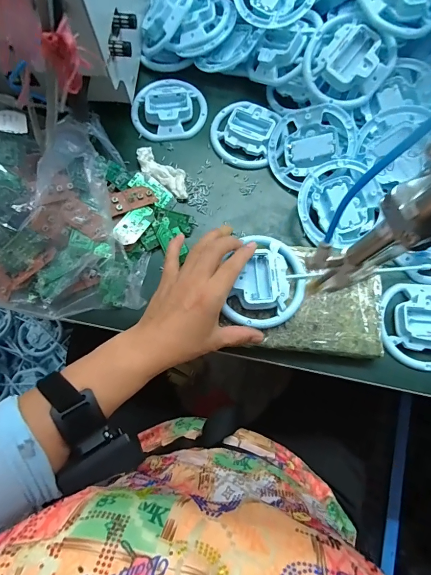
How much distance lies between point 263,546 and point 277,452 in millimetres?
249

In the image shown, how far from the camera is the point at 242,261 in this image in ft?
1.11

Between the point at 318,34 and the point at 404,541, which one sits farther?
the point at 404,541

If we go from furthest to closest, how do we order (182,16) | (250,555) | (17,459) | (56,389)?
(182,16) → (56,389) → (17,459) → (250,555)

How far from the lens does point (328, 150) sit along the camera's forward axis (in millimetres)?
430

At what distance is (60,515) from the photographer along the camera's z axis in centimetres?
19.5

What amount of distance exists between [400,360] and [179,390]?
2.617ft

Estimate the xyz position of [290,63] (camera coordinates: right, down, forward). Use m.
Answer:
(0.095, -0.285, 0.436)

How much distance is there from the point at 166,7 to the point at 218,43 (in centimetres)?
7.9

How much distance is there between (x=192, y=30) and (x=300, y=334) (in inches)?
16.50

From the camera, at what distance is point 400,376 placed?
38.8cm

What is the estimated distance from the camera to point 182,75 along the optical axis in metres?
0.50

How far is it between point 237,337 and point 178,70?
0.41 metres

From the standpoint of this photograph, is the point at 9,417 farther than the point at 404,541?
No

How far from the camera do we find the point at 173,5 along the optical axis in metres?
0.45

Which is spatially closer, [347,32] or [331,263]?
[331,263]

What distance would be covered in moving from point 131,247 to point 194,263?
119 millimetres

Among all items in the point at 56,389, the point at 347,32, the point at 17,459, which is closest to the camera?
the point at 17,459

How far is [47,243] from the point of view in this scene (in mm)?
394

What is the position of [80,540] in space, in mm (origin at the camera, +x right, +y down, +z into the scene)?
(-70, 131, 178)

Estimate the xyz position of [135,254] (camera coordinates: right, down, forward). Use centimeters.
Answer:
(-9.8, -4.1, 42.1)

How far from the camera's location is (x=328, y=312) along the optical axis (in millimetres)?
383

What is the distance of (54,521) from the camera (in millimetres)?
191
